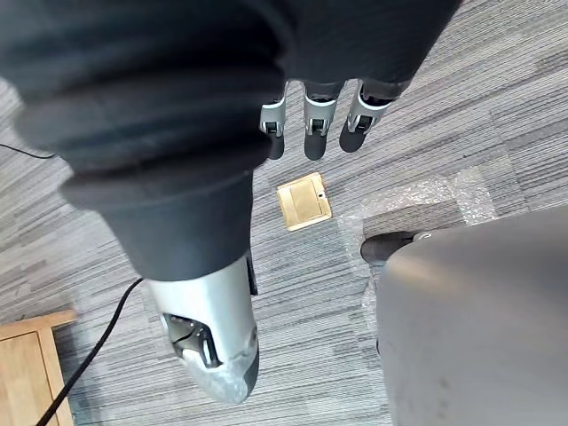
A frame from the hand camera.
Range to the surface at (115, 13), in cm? About 3.8 cm.
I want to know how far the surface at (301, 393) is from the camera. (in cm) About 61.5 cm.
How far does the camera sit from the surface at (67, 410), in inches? About 30.3 in.
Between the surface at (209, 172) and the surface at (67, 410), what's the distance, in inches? About 43.4 in.
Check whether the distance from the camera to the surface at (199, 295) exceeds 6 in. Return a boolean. False
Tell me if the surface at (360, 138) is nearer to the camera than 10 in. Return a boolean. True
